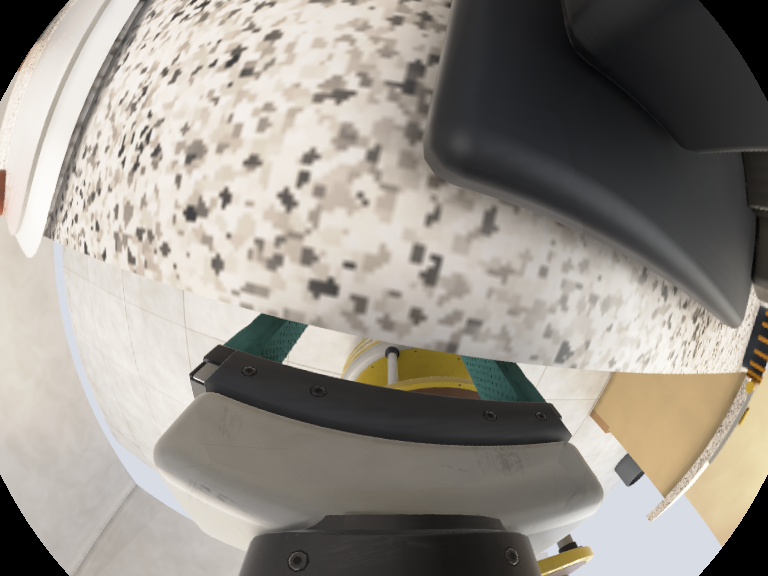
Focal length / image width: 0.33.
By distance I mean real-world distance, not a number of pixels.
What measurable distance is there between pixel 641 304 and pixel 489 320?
69 mm

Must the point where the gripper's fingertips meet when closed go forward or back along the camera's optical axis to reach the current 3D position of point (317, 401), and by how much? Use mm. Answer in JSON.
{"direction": "back", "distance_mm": 124}

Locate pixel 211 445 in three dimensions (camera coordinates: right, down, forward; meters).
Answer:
(-0.034, 0.031, 0.036)

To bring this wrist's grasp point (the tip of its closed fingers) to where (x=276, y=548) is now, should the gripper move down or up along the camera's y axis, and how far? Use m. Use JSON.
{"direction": "down", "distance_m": 0.017}

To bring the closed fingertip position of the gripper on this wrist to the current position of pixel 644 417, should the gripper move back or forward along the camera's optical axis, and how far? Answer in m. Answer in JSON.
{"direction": "forward", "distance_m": 0.539}

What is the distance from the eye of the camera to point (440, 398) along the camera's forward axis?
2.82 inches

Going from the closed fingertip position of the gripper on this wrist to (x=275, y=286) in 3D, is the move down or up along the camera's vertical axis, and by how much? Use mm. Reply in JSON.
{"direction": "up", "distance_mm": 24}

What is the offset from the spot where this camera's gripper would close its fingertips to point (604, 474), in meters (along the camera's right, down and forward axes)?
(2.220, 1.857, 1.216)

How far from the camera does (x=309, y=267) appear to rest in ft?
0.20

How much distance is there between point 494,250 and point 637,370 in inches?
3.79

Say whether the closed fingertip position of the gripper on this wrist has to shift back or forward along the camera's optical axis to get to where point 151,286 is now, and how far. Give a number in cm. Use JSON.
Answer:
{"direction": "forward", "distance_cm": 79.2}

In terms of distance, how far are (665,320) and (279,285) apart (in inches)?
5.99

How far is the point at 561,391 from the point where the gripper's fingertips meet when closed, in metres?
1.42

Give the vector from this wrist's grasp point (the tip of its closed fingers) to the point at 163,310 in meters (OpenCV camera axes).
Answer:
(-1.172, 0.095, 0.823)

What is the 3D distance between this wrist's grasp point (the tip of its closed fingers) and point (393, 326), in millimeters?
121

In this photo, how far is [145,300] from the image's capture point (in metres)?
1.00

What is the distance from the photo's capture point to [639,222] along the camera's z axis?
1.36 inches

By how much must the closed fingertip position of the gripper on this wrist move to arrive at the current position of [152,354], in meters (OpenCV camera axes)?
(-1.419, 0.382, 0.899)

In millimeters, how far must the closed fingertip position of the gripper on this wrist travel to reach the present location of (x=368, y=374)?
696

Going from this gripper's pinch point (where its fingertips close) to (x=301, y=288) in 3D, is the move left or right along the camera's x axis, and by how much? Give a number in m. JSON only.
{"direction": "left", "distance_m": 0.025}
